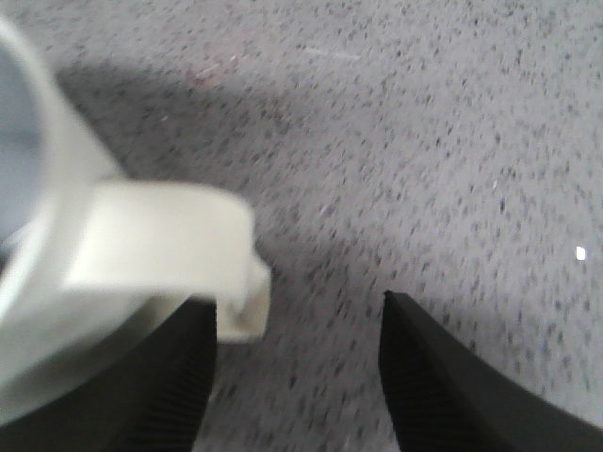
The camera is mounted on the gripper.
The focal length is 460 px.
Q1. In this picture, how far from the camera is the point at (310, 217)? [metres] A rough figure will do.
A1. 0.17

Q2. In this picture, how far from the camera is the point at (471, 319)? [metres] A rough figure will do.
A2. 0.16

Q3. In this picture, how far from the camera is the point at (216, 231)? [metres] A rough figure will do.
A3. 0.08

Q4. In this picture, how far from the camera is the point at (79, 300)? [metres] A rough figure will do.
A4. 0.08

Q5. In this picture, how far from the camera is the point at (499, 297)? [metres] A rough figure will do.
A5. 0.16

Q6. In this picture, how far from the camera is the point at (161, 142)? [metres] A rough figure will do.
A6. 0.18

